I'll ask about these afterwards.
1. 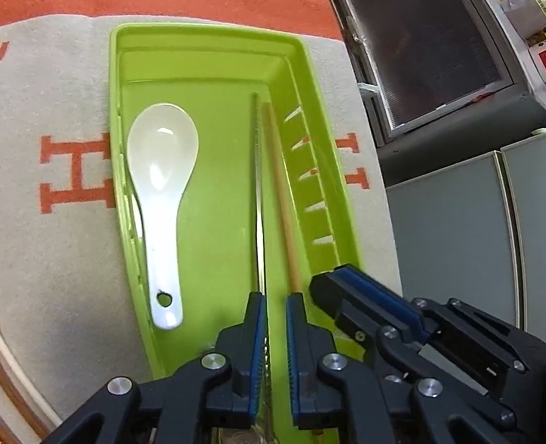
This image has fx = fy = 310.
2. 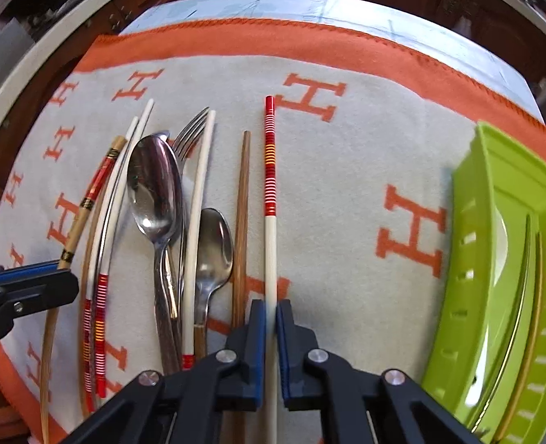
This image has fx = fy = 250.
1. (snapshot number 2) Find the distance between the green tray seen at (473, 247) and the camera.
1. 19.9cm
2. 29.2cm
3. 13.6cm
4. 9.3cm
4
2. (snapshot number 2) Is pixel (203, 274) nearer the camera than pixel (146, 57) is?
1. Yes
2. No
1
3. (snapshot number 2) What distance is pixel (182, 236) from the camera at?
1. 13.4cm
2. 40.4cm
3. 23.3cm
1
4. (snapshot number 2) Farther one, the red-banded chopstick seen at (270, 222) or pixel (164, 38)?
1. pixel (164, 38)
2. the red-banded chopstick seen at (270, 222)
1
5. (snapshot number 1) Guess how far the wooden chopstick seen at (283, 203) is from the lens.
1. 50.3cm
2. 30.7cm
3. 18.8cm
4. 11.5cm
3
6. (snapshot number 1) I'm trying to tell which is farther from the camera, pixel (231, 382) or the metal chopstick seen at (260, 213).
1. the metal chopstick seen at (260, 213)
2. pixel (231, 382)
1
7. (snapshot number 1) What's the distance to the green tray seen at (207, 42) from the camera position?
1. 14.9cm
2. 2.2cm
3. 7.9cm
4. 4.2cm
1
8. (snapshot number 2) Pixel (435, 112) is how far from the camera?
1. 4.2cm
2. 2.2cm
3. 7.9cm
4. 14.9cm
4
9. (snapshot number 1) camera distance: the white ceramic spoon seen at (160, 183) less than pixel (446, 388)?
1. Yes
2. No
2
